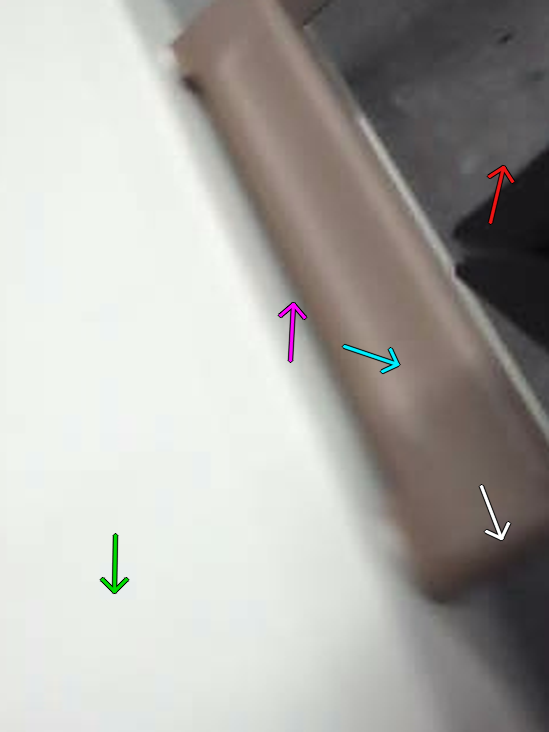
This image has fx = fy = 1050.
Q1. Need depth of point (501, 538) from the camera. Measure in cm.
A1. ~16 centimeters

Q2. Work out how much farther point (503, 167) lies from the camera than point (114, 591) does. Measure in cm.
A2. ~22 centimeters

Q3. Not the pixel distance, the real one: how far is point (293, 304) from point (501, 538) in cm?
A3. ~5 centimeters

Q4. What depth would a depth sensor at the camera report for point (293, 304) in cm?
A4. ~19 centimeters

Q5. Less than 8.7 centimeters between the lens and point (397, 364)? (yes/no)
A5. no

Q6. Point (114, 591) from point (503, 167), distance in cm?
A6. ~27 centimeters

